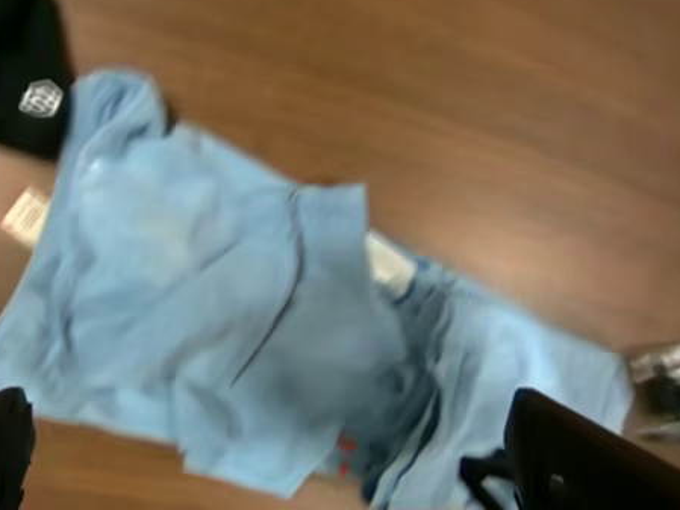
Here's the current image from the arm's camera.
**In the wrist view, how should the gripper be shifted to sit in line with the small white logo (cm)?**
12.7 centimeters to the left, then 2.3 centimeters up

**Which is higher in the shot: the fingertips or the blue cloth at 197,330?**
the blue cloth at 197,330

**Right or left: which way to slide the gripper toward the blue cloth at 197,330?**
left

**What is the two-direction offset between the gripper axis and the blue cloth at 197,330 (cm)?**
4.6 centimeters to the left, then 11.1 centimeters down

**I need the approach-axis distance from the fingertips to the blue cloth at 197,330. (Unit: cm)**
17.5 centimeters

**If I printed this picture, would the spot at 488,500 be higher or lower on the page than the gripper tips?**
lower

